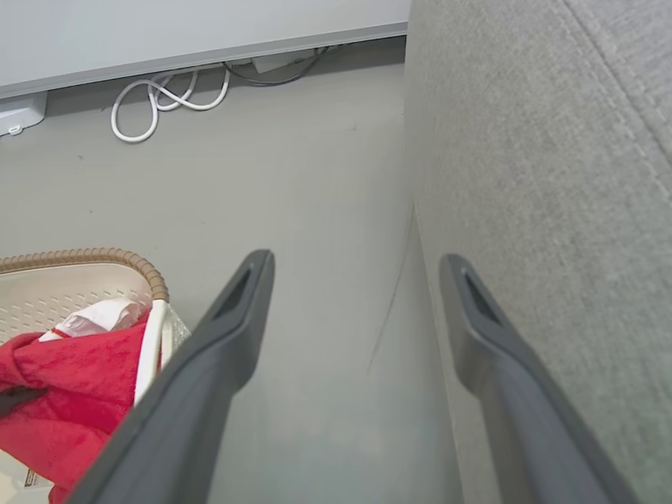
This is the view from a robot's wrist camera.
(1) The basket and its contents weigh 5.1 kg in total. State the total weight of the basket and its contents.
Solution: The basket and its contents weigh 5.1 kg in total.
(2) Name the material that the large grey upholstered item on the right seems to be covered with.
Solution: Woven fabric
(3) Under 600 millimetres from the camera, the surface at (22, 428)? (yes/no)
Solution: Yes
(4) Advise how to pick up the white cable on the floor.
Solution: Grip it gently and lift slowly so that it doesn't snag or pull on whatever it may be connected to.
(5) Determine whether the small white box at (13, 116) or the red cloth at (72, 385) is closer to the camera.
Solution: The red cloth
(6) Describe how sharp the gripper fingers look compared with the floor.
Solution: Slightly blurry, softer than the floor
